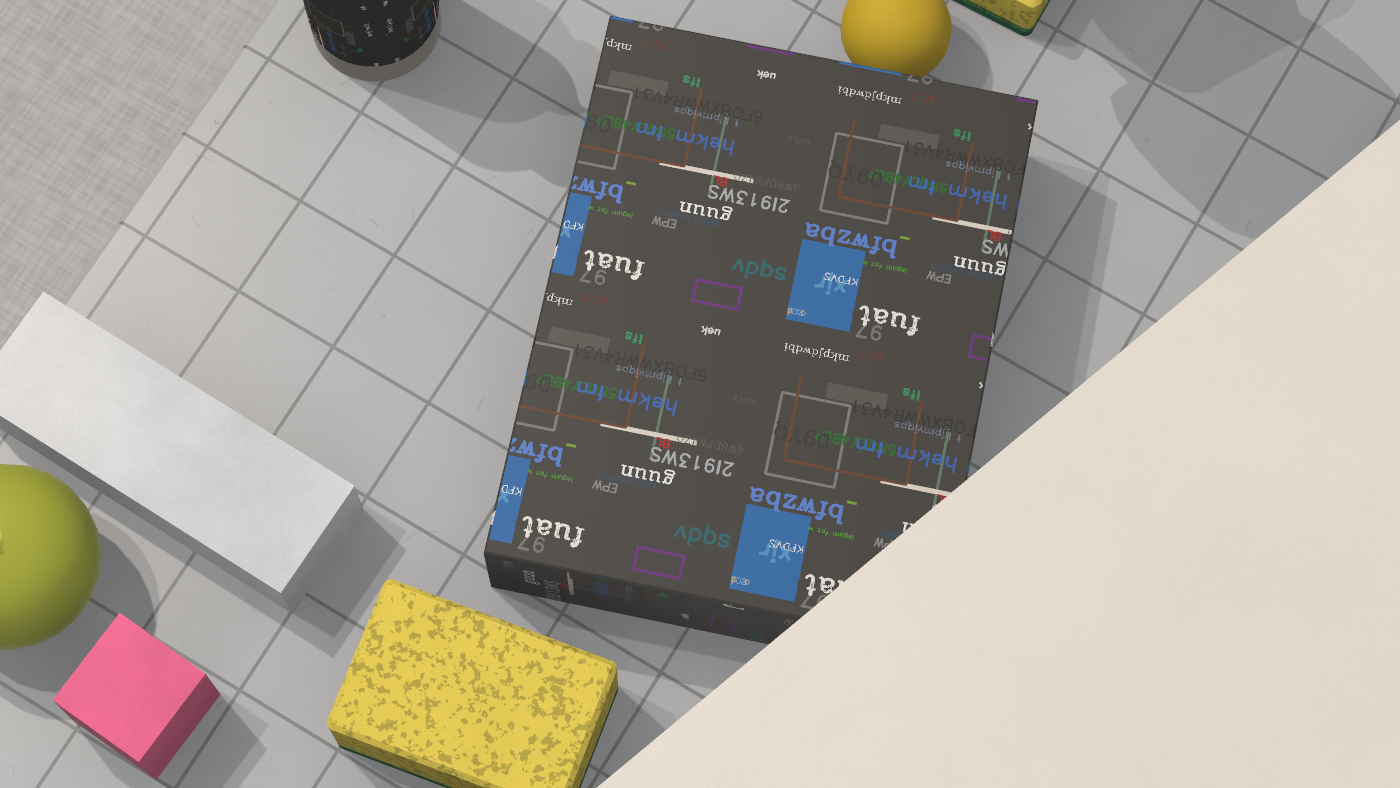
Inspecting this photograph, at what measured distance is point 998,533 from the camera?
496mm

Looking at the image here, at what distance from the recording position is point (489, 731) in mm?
1062

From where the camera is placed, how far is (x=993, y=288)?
109.8 cm

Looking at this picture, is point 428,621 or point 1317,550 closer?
point 1317,550

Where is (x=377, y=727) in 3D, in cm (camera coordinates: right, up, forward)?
(-11.4, -11.8, 106.2)

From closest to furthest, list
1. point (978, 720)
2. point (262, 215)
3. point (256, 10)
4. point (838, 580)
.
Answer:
point (978, 720) → point (838, 580) → point (262, 215) → point (256, 10)

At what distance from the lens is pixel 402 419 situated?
1137 millimetres

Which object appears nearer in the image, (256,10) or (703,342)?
(703,342)

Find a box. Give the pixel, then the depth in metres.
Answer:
[755, 329], 1.093 metres

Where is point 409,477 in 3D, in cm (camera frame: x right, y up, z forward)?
(-10.9, -3.1, 113.1)

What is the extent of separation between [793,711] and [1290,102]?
2.442ft

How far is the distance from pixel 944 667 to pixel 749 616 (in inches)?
23.15

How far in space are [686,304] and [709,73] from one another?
9.1 cm

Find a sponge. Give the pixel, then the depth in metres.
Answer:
(470, 697), 1.066 metres

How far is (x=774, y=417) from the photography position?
42.64 inches

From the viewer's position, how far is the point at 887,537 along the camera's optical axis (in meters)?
1.071

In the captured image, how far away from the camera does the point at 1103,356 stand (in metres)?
1.148

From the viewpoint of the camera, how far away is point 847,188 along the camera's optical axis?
1109mm

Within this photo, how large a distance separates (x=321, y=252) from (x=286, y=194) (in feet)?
0.091
